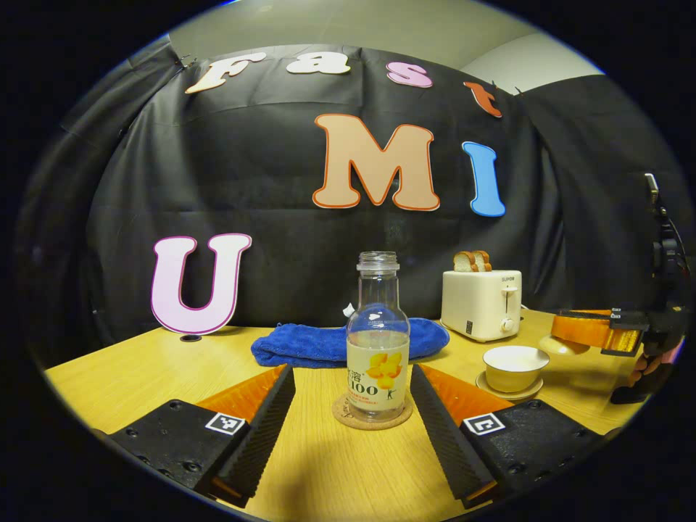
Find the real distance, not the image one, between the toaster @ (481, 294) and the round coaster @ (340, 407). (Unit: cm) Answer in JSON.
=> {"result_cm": 34.1}
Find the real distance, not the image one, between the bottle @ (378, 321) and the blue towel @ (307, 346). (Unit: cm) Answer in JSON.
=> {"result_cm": 21.2}
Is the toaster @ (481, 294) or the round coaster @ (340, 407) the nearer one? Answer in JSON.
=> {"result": "round coaster"}
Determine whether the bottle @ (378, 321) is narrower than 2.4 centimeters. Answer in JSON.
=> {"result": false}
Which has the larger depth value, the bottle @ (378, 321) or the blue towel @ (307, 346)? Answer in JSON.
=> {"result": "blue towel"}
